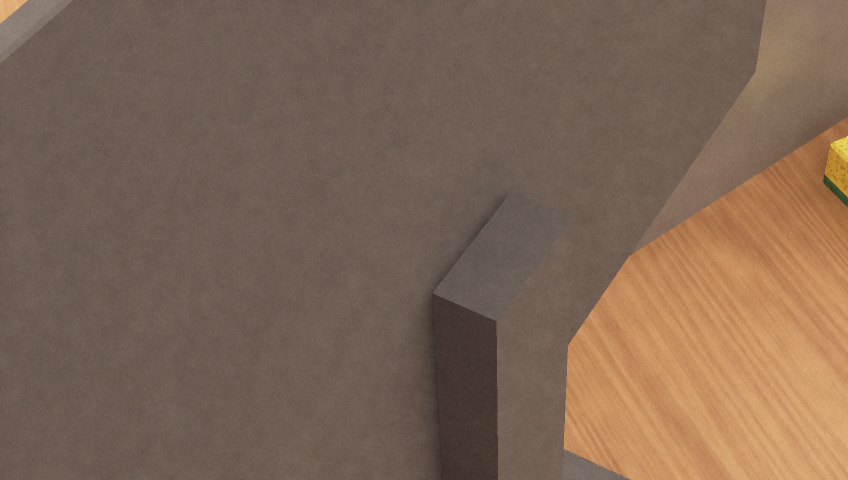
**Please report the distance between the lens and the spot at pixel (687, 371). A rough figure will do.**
0.86 metres

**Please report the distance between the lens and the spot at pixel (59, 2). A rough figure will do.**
0.31 metres

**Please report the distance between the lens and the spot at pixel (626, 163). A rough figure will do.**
0.68 metres

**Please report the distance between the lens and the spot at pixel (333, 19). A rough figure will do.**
0.41 metres

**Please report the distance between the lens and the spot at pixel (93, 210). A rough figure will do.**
0.35 metres

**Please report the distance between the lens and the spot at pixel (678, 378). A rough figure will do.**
0.86 metres

